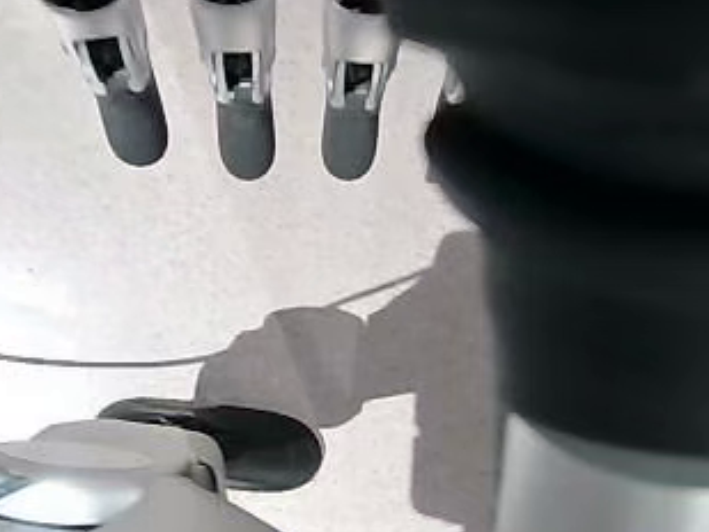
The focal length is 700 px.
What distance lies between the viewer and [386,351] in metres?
0.678

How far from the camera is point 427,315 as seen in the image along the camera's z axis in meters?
0.691

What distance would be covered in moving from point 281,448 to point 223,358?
0.100 m

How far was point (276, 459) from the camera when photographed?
2.034 ft

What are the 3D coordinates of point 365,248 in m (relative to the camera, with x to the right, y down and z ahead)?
(0.009, -0.016, 0.691)

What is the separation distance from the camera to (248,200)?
67.4cm

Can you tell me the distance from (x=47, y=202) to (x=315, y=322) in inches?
10.56

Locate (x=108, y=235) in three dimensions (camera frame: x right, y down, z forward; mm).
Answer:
(-227, -28, 635)

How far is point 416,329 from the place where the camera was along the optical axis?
27.06 inches

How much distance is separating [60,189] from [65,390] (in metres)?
0.183

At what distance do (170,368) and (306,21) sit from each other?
354 mm

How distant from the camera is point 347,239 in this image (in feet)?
2.260

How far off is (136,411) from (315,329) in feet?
0.606

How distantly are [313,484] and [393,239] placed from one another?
25.0 cm

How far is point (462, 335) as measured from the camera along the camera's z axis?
694mm

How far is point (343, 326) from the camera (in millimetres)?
675

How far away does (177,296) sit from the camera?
0.644 m

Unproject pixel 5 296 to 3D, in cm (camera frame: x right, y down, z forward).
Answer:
(-31.2, 2.7, 60.4)
